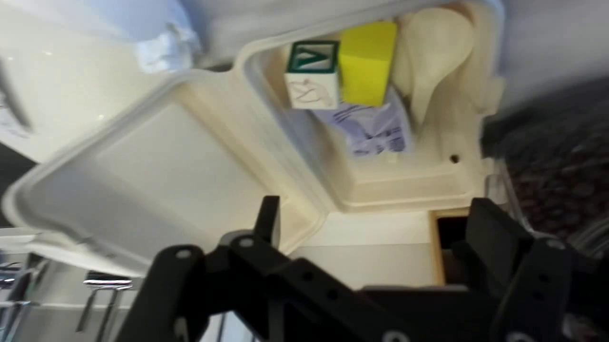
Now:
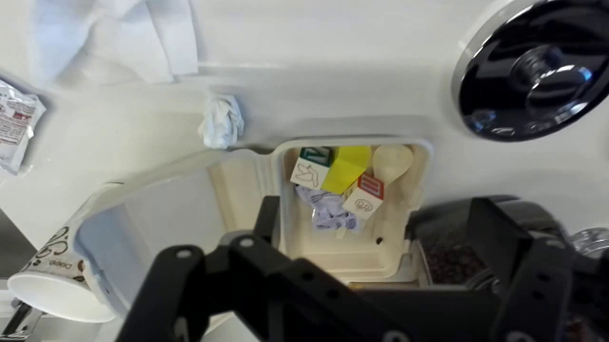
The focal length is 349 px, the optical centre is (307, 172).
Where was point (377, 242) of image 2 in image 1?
[452, 160]
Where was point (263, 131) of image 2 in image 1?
[231, 37]
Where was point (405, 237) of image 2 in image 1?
[485, 155]
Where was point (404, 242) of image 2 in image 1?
[485, 162]
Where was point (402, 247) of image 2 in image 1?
[483, 167]
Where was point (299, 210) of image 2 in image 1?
[327, 134]
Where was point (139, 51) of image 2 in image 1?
out of view
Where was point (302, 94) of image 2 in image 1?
out of view
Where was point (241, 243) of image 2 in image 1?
on the gripper
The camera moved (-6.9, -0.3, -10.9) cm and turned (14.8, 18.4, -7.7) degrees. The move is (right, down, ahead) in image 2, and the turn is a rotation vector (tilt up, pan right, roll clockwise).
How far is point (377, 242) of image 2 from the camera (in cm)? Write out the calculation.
Same point in image 1: (452, 160)
Lens distortion: small
Corrected for the turn = (452, 160) rotated by (-14.8, -18.4, 7.7) degrees = (329, 261)
Disparity in x = 329 − 377 = -48 px
Pixels from centre = 329 − 307 = 22 px
Depth = (focal length × move right − pixels from centre × move ahead) / disparity = (349 × (-6.9) − 22 × (-10.9)) / (-48) = (-2408.1 − (-239.8)) / (-48) = -2168.3 / (-48) = 45.2 cm
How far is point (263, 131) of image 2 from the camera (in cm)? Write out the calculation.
Same point in image 1: (231, 37)
Lens distortion: small
Corrected for the turn = (231, 37) rotated by (-14.8, -18.4, 7.7) degrees = (125, 107)
Disparity in x = 125 − 263 = -138 px
Pixels from centre = 125 − 307 = -182 px
Depth = (focal length × move right − pixels from centre × move ahead) / disparity = (349 × (-6.9) − (-182) × (-10.9)) / (-138) = (-2408.1 − 1983.8) / (-138) = -4391.9 / (-138) = 31.8 cm
